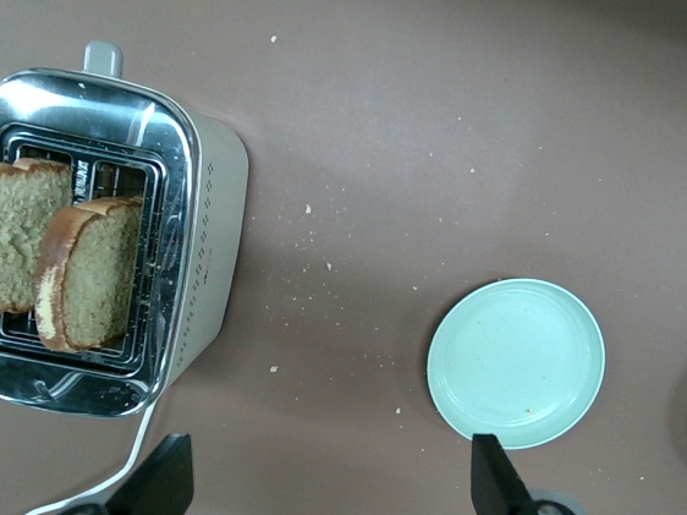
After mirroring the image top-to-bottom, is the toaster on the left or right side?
left
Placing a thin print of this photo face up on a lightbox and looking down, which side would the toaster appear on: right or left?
left
